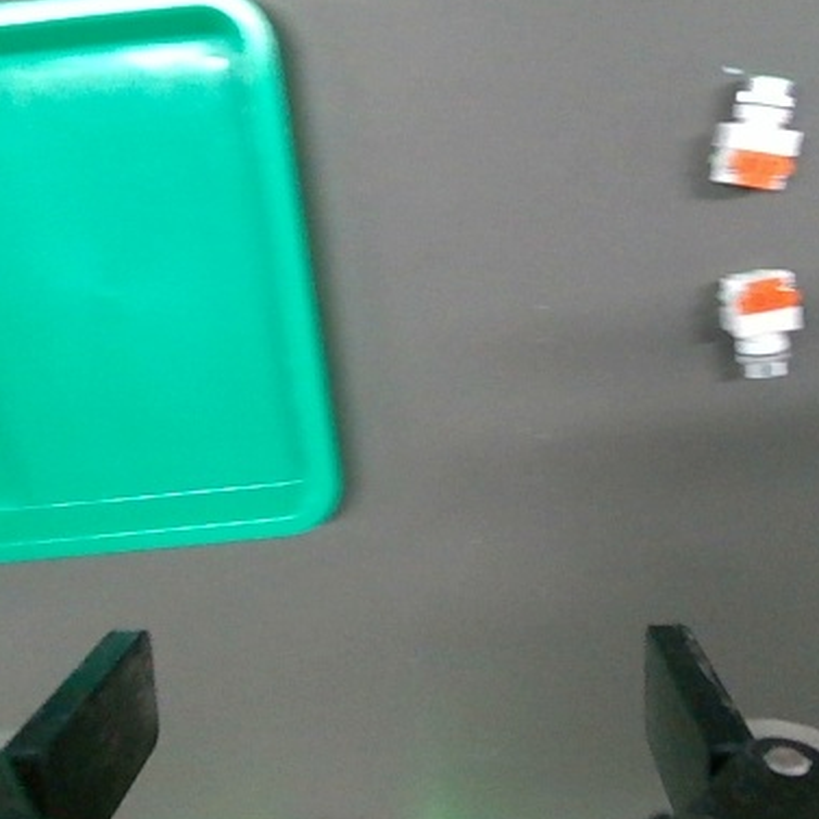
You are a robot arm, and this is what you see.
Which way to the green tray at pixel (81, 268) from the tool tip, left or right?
It's left for the green tray at pixel (81, 268).
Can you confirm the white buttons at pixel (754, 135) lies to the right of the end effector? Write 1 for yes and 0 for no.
1
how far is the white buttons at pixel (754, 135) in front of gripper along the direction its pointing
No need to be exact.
Roughly 33 cm ahead of the tips.
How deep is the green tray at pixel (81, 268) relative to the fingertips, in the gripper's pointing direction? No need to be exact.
About 37 cm along the axis.
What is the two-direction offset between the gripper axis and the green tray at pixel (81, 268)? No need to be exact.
The sideways and vertical offset from the gripper's axis to the green tray at pixel (81, 268) is 22 cm to the left and 9 cm up.
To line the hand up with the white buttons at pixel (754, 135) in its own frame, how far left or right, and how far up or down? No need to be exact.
Move the gripper 18 cm to the right and 17 cm up.
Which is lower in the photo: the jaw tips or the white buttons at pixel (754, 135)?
The jaw tips are lower in the photo.
